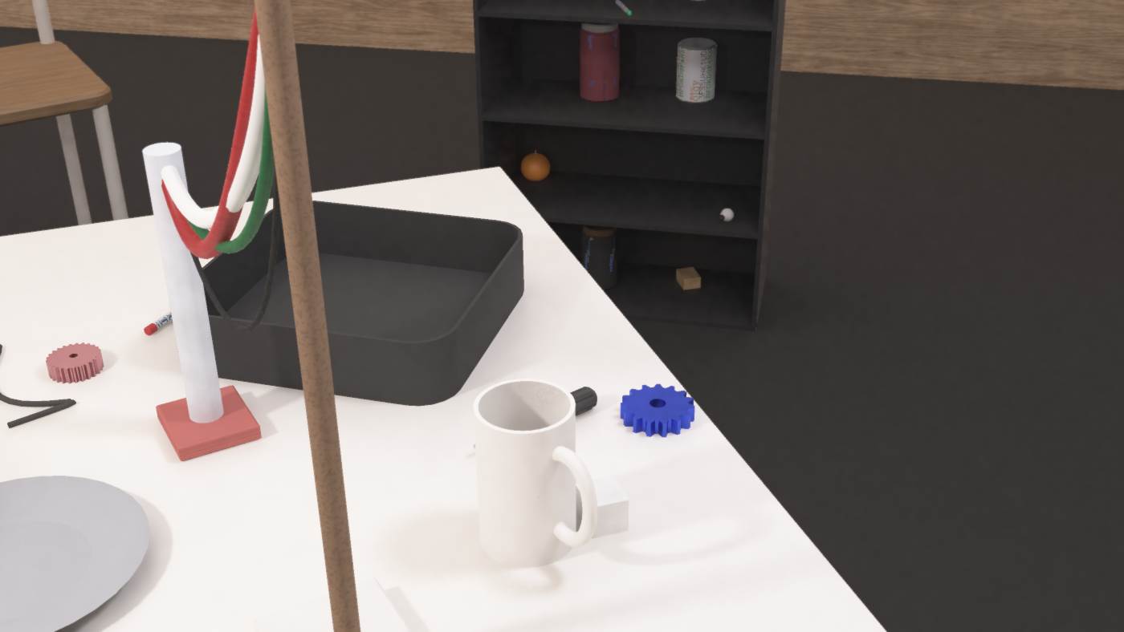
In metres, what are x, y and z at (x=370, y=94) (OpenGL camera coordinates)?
(-0.565, 0.655, -3.792)

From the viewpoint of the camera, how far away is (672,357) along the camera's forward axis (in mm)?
2428

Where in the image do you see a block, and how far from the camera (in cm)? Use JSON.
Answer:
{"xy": [607, 507], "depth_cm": 89.0}

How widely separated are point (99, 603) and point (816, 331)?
187.0 cm

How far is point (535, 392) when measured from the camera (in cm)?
88.0

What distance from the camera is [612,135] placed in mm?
2637

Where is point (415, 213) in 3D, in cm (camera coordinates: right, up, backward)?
(-14.3, 10.0, -125.0)

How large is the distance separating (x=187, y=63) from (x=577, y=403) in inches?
133.31

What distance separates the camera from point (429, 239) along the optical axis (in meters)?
1.259

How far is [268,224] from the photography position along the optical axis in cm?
125.2

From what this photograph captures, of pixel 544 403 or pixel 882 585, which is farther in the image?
pixel 882 585

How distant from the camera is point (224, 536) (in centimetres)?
90.5

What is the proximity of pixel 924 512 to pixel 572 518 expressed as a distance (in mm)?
1263

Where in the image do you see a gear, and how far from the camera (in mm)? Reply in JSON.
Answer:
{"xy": [657, 410], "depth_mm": 1019}

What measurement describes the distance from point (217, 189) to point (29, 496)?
91.62 inches

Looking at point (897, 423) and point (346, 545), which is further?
point (897, 423)

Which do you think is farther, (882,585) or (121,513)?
(882,585)

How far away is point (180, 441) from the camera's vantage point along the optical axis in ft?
3.228

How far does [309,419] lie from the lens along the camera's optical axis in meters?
0.691
